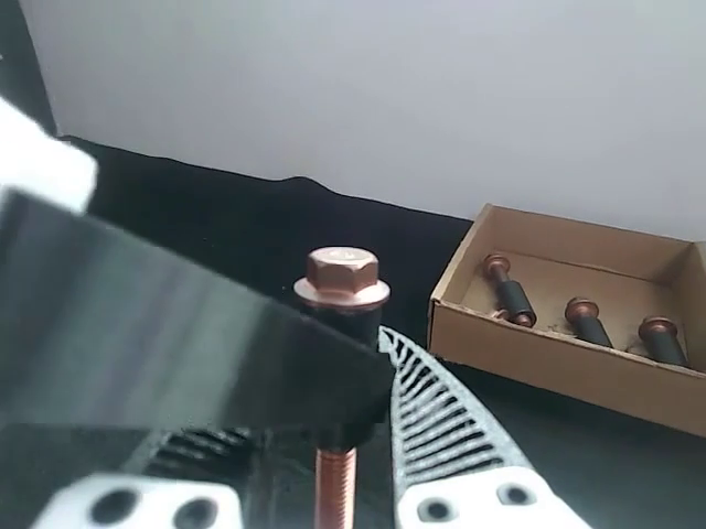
Operator: Find the depth of the upright bolt @ (343, 277). (in metres) A rough figure will do. Answer in a sentence.
Robot: It's about 0.11 meters away.
Operator: Judge whether the point at (692, 410) lies more than 0.4 meters away from the camera.
Robot: no
Operator: I wonder if the white wall @ (332, 88) is further away from the camera than the dark sleeve @ (353, 320).
Robot: yes
Operator: Of the point at (494, 50) and the point at (680, 312), which lies nearer to the camera? Answer in a sentence.
Robot: The point at (680, 312) sits closer.
Operator: What distance separates the upright bolt @ (343, 277) from the dark sleeve @ (353, 320), in metres? A rough figure will do. Tell me briefly.
Robot: roughly 0.01 meters
Operator: Judging from the image, how far is the white wall @ (332, 88) from the point at (145, 234), in metres? A rough figure will do. Tell me briefly.
Robot: About 0.21 meters.
Operator: Tell me how much more distant the point at (145, 234) is than the point at (469, 385). (in metres) A rough figure will do. Answer in a sentence.
Robot: The point at (145, 234) sits 0.15 meters further back.
